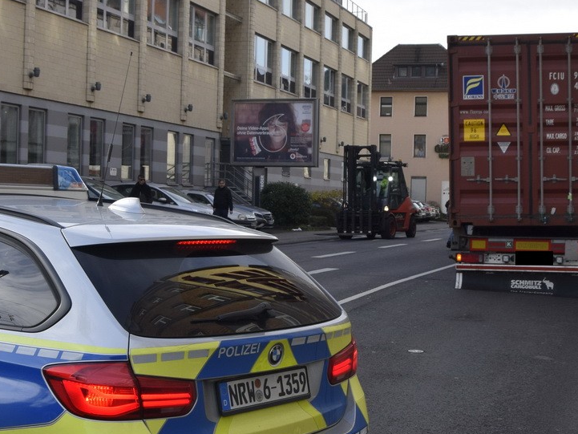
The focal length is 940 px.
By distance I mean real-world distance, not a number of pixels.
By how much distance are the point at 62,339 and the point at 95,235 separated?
43 cm

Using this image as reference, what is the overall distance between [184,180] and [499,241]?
24.7 metres

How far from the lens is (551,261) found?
45.4 feet

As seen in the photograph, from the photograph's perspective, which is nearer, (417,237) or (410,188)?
(417,237)

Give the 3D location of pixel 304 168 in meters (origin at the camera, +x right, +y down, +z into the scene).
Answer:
(0.80, -2.53, 49.48)

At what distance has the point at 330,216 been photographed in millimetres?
42904

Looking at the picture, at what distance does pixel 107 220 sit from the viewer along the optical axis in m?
3.81

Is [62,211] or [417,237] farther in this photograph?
[417,237]

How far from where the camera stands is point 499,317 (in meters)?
11.8

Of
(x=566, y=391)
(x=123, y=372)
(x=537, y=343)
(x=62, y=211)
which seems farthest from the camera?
(x=537, y=343)

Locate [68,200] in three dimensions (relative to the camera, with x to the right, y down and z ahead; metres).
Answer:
(-1.04, -0.08, 4.46)

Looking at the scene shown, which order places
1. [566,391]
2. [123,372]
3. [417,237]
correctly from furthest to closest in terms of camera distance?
[417,237] → [566,391] → [123,372]

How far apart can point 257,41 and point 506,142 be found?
30883 mm

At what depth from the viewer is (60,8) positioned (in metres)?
29.4

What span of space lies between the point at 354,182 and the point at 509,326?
73.2 ft

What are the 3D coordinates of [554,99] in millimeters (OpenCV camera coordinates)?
(3886, -1714, 13712)

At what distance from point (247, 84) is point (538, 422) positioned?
36851mm

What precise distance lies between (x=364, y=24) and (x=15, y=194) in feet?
178

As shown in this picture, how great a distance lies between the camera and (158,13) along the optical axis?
3517cm

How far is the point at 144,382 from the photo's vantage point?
320cm

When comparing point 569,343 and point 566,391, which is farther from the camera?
point 569,343

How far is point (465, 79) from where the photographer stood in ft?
46.3

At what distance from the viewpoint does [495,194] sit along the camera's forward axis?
554 inches
